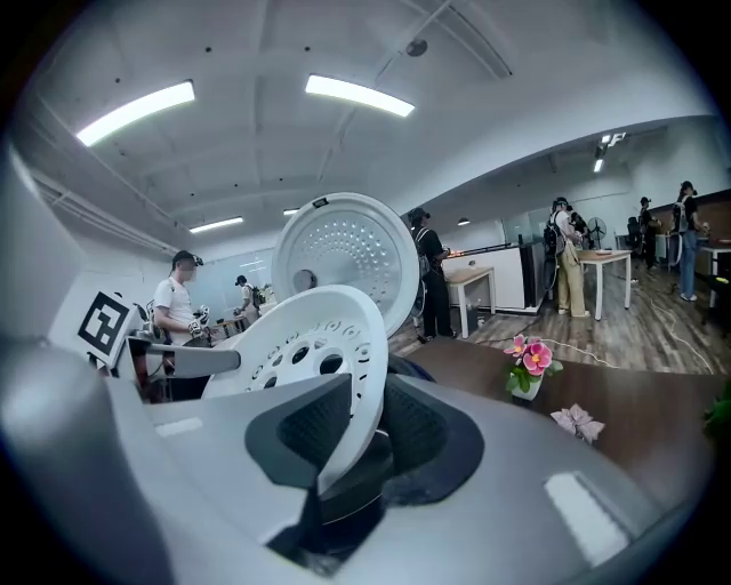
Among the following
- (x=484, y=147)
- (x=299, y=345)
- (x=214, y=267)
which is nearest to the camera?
(x=299, y=345)

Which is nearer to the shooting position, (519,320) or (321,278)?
(321,278)

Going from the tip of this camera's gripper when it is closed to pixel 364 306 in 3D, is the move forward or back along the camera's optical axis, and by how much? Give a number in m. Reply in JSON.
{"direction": "forward", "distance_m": 0.020}

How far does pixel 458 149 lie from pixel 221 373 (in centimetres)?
340.4

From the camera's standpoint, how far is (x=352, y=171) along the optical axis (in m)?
3.871

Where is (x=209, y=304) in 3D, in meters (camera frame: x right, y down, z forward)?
(-4.492, 0.396, 3.831)

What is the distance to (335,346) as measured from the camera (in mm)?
147

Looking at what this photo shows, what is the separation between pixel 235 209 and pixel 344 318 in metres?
5.610

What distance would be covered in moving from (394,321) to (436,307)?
1.834m

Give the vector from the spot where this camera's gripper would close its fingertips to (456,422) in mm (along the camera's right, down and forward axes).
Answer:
(46, 6, -45)

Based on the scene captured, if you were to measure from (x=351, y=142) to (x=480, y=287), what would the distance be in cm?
360.0

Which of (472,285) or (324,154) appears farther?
(324,154)

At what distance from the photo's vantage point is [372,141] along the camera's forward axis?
283.8cm

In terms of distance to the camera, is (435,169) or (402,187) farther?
(402,187)

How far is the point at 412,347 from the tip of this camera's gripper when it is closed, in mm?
2166

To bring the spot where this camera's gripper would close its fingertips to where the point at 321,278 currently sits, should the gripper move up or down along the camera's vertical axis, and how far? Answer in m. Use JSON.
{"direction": "up", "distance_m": 0.074}

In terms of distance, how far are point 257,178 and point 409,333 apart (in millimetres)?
4513

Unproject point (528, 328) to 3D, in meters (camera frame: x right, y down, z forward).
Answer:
(1.915, 0.459, 1.622)

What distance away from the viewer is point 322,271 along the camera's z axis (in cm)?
29.3

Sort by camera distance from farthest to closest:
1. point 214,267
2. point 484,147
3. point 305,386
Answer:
point 214,267, point 484,147, point 305,386

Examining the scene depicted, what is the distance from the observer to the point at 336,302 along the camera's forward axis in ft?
0.500

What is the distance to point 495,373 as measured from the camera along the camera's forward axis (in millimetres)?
381

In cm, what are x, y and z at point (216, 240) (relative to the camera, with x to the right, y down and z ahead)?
(-430.3, -140.7, 382.8)

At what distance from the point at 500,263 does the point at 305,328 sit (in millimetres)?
2791

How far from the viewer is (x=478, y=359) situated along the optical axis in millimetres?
465

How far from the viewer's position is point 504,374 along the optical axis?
36.2 cm

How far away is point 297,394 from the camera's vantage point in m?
0.072
